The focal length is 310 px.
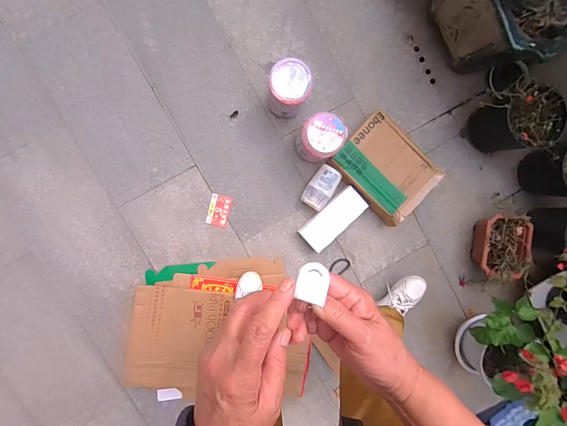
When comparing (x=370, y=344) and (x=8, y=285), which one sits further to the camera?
(x=8, y=285)

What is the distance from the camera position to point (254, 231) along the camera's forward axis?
3.609 ft

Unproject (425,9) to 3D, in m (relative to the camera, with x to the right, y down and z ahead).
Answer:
(0.514, -0.737, 1.124)

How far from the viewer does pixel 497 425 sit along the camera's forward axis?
49.29 inches

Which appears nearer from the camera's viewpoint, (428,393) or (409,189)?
(428,393)

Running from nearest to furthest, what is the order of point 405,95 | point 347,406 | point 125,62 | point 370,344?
point 370,344, point 347,406, point 125,62, point 405,95

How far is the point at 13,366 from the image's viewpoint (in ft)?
3.427

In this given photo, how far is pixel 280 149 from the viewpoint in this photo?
1079 millimetres

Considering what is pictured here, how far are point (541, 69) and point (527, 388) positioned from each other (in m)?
1.077

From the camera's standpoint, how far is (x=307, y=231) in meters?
1.073

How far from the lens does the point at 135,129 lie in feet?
3.322

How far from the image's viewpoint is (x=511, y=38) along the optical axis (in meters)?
0.801

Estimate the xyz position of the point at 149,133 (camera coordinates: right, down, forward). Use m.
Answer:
(-0.442, -0.262, 1.024)

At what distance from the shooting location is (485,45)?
3.047 feet

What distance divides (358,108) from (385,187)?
0.305 meters

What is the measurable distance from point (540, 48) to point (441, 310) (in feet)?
2.964

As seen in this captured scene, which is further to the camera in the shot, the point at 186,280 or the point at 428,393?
the point at 186,280

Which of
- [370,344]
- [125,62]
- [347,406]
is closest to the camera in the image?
[370,344]

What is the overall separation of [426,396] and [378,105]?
104.0 cm

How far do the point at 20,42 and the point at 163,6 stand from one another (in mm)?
458

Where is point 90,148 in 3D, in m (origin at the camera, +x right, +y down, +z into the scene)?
(-0.623, -0.209, 1.002)

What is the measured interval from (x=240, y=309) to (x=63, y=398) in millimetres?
1237

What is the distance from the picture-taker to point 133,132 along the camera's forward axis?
101.3 cm
